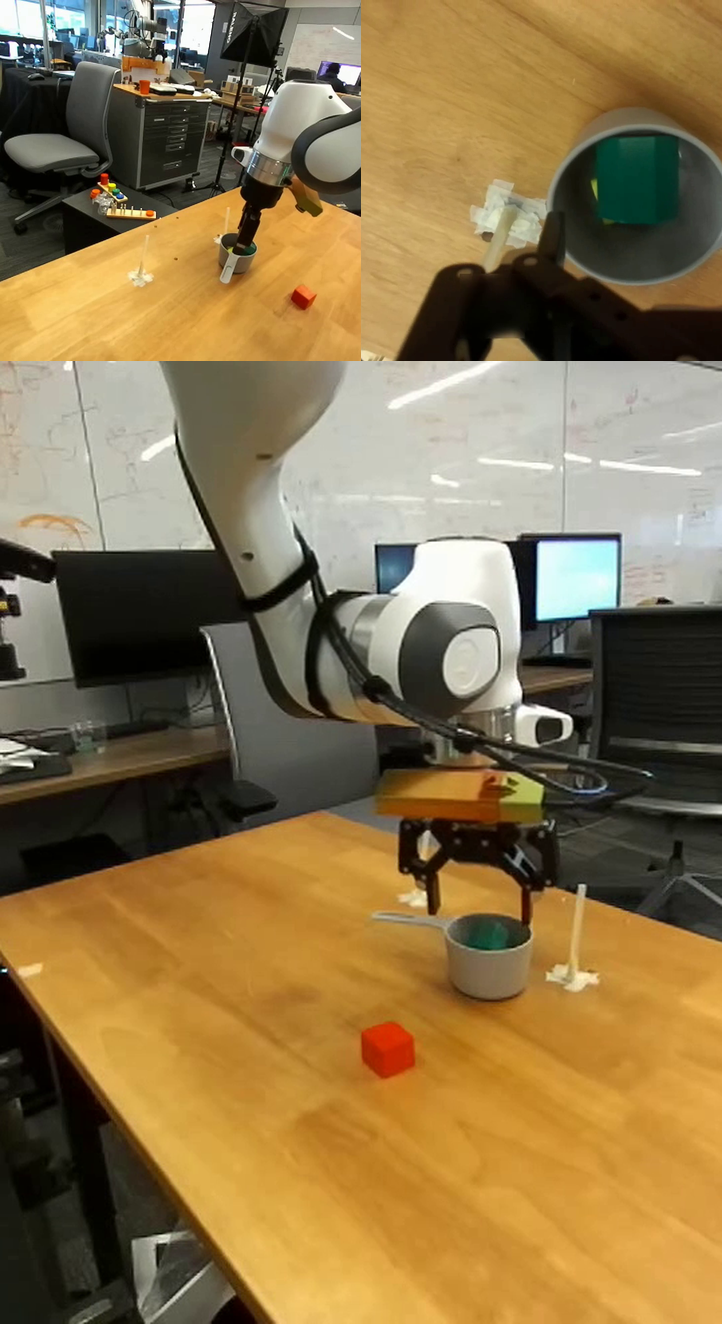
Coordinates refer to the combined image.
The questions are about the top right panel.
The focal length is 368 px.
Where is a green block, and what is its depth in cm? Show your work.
Pixel: (635, 180)
Endpoints: (637, 136), (637, 224)
Size in the image = 224 - 136 = 88 px
Real size: about 4.3 cm
Distance = focal length * real size / size in the image = 368 * 4.3 / 88 = 18.0 cm
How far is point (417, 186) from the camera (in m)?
0.234
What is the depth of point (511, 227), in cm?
24.3
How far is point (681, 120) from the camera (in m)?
0.213
